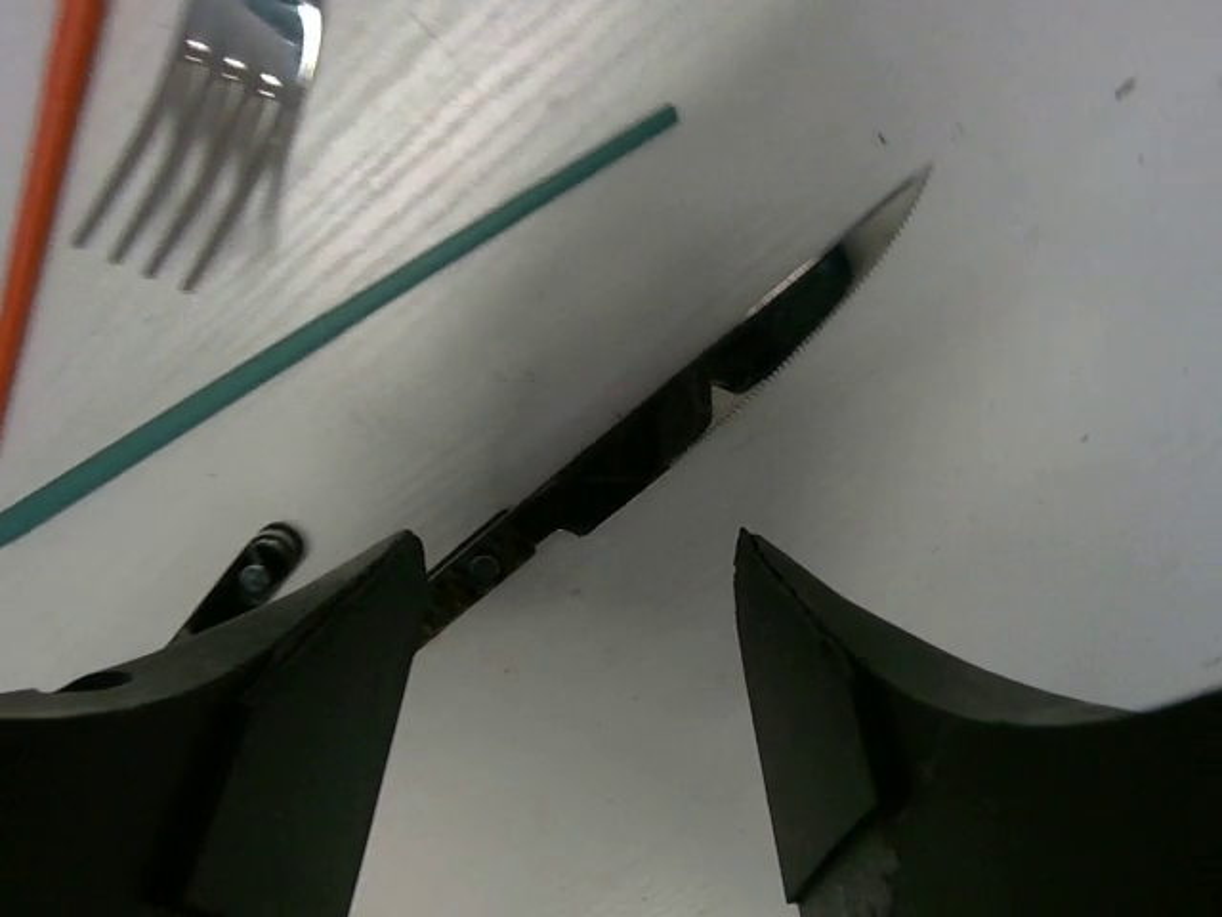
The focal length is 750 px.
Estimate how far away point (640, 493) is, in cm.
18.4
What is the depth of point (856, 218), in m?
0.162
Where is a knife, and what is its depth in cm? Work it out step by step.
Pixel: (715, 386)
Edge pixels: (661, 386), (703, 438)
Size in pixels = sqrt((703 - 661)^2 + (438 - 386)^2) = 67 px
Physical size ≈ 1.6 cm
Depth = focal length * physical size / size in pixels = 750 * 1.6 / 67 = 17.9 cm
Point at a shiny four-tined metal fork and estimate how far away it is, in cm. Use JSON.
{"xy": [243, 58], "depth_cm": 14.4}
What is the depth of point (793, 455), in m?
0.183
